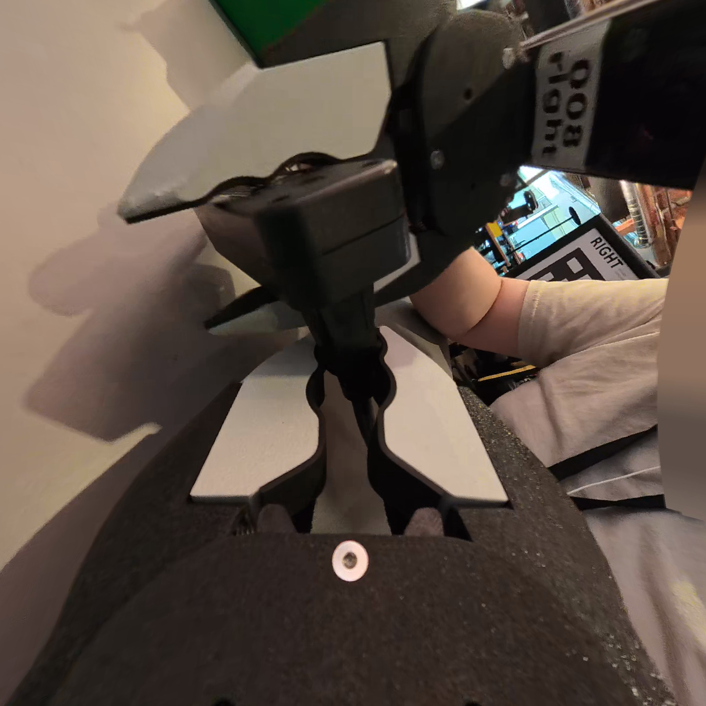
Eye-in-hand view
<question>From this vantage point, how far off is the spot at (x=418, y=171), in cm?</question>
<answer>About 11.6 cm</answer>
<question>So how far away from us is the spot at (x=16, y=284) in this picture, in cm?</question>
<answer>About 9.7 cm</answer>
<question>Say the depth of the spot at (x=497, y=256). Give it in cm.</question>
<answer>About 443.3 cm</answer>
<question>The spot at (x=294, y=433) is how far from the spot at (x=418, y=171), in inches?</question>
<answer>About 4.3 in</answer>
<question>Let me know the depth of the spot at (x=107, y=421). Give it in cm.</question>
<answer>About 10.1 cm</answer>
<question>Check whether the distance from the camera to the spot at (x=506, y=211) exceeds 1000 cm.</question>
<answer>No</answer>
